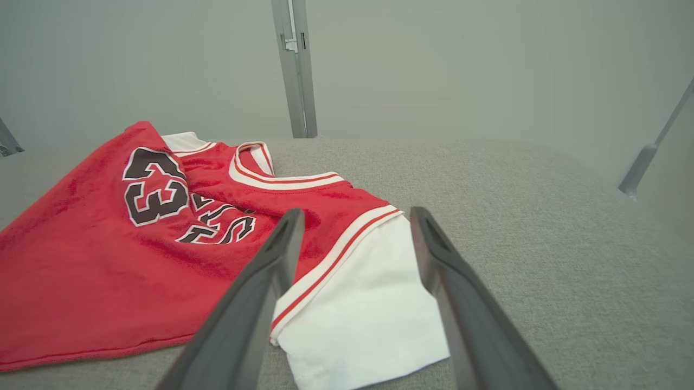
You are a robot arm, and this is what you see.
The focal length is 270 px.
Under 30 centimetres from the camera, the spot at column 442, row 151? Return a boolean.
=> false
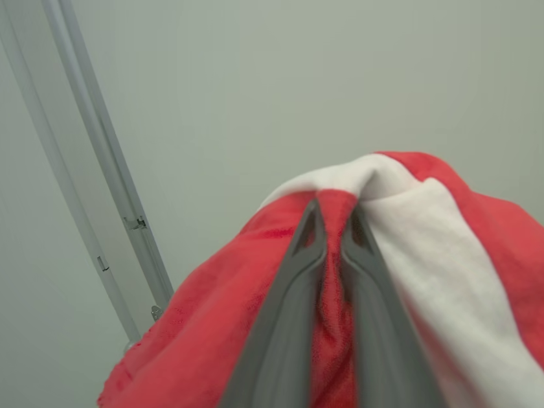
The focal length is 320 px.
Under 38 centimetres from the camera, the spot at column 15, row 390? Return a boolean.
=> false
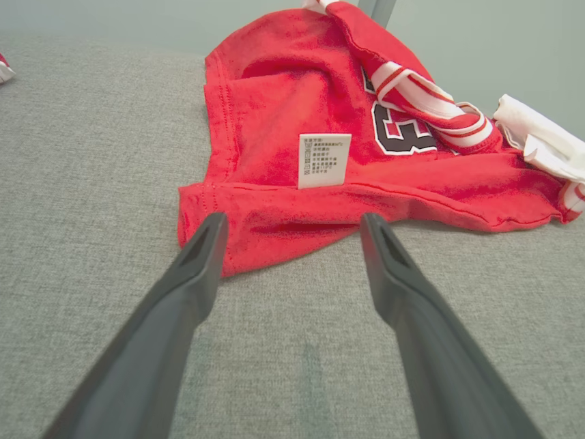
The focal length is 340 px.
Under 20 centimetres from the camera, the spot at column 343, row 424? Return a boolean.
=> true
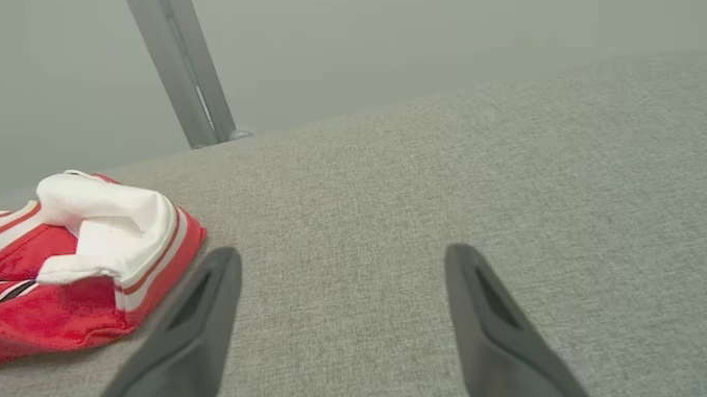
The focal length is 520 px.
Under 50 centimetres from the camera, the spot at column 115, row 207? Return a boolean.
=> true
